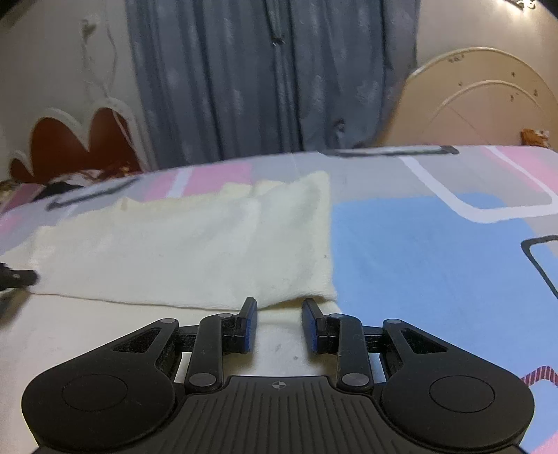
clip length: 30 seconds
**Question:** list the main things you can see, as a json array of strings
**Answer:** ["white cloth", "bed", "patterned bedding", "headboard", "grey curtain", "black gripper"]

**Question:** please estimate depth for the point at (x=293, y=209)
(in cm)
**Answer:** 23.7

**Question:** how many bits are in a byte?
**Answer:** eight bits

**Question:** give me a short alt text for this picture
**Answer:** black gripper over white cloth on a bed

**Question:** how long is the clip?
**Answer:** 30 seconds

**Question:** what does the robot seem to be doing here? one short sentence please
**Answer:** it seems to be folding or handling a piece of white cloth on a bed.

